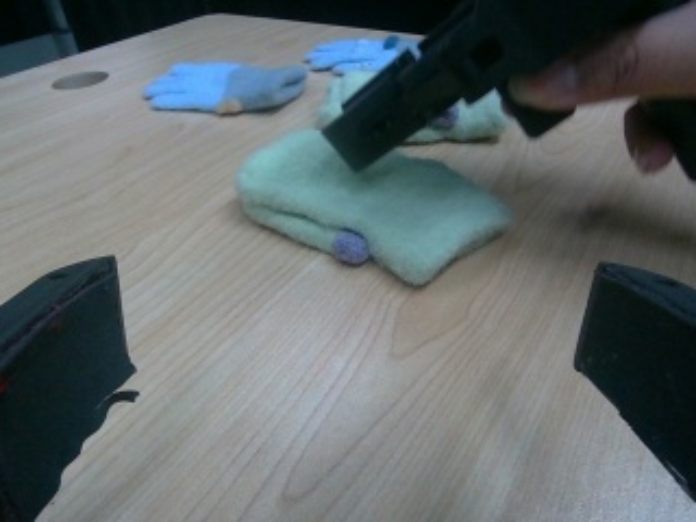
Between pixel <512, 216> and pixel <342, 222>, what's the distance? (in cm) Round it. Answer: 9 cm.
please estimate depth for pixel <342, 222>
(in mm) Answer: 199 mm.
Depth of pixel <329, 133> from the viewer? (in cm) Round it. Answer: 19 cm.
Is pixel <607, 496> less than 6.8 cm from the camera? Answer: No.
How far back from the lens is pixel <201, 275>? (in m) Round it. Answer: 0.20 m.
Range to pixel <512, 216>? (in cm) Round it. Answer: 23 cm.
